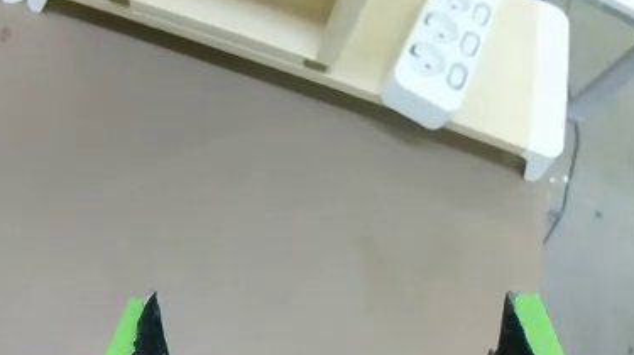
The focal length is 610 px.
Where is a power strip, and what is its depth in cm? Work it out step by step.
Pixel: (447, 38)
Endpoints: (412, 27), (480, 58)
Span in the image = sqrt((480 - 412)^2 + (58 - 27)^2) = 75 px
True span: about 7.0 cm
Depth = focal length * true span / span in the image = 610 * 7.0 / 75 = 56.9 cm
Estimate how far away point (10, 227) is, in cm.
48.9
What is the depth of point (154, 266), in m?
0.508
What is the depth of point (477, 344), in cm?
54.3
